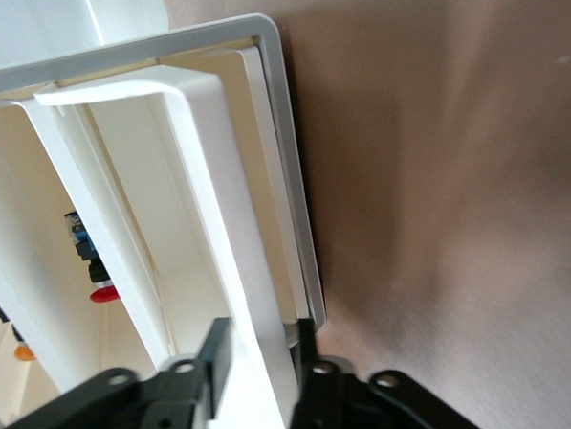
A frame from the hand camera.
From the viewpoint of this shot, is the surface at (263, 374) under 3 in away? (Y/N)
Answer:
N.
6.6 in — is the surface at (194, 377) closer than that to the camera? (Y/N)
Answer:
Y.
The surface at (471, 297) from the surface at (390, 84), distance? [inches] Number only.
Answer:
4.1
Please compute the straight-line distance between the surface at (84, 394) and the surface at (260, 182). [inches] Number only.
Answer:
8.7
what is distance of the surface at (555, 17) to the camera
[inches] Number only.
Answer:
4.0
Estimate depth: the surface at (390, 84). [inches] Number only.
Answer:
6.8
Camera-to-surface at (84, 394) range? [inches] Number only.
Answer:
4.1
How far does the camera sit from the surface at (260, 182)? [inches] Number only.
Answer:
12.1
